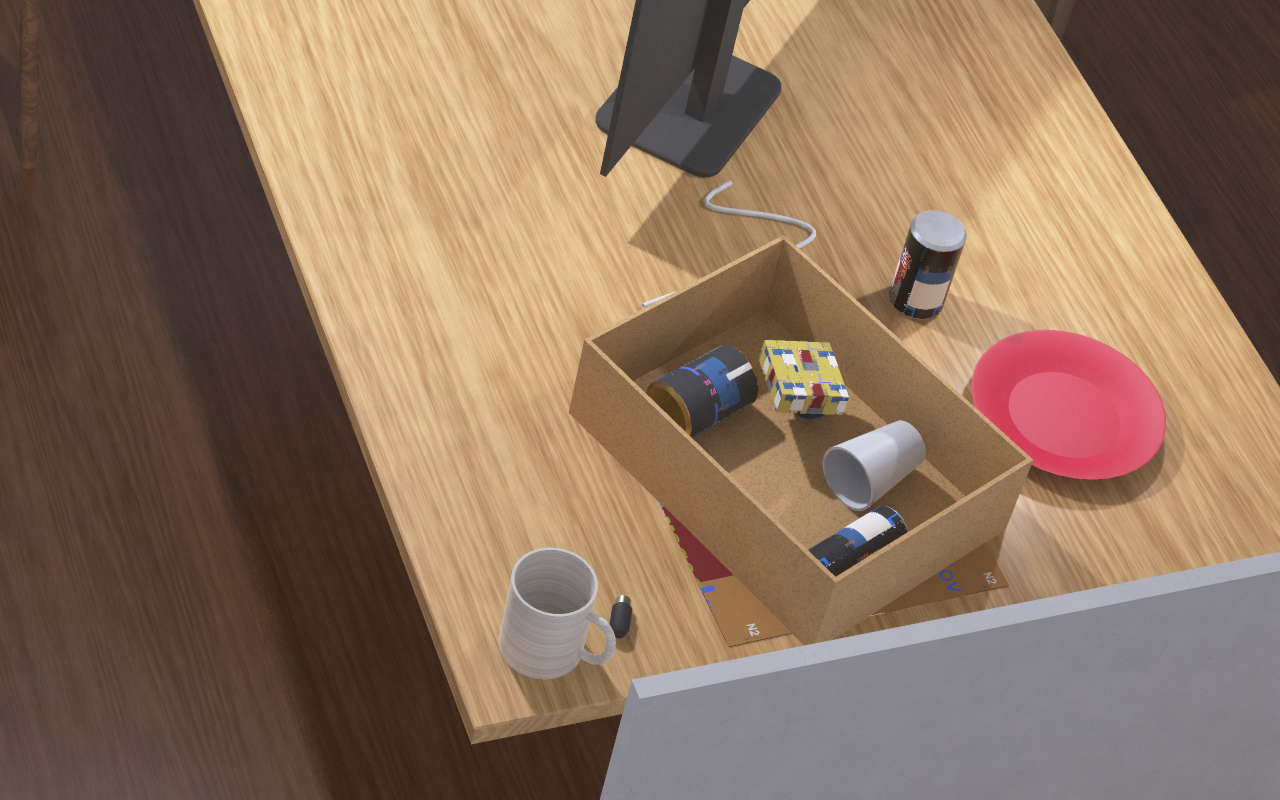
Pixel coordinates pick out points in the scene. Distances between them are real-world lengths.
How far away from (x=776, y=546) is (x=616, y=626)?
0.186 metres

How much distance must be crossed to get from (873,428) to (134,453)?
1356mm

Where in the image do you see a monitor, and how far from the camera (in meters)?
(685, 87), 3.623 meters

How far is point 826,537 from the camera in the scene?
10.429 ft

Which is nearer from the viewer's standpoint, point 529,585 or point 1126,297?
point 529,585

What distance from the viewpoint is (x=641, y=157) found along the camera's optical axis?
3.540 meters

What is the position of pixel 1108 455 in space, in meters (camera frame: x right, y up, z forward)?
(0.532, -0.063, 3.323)

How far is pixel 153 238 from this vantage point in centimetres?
451.2

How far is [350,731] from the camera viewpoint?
395.8 cm

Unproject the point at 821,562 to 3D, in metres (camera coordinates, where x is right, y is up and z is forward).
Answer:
(0.191, -0.171, 3.084)

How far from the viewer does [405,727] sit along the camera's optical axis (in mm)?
3977

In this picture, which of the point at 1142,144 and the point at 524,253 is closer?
the point at 524,253

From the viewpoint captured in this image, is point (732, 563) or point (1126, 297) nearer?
point (732, 563)

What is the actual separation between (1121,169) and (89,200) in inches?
67.01

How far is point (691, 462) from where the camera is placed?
10.157 ft

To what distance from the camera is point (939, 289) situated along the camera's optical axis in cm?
339.2

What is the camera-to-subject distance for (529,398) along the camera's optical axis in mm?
3249

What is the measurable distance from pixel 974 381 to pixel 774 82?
0.533 meters

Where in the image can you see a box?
[803, 377]
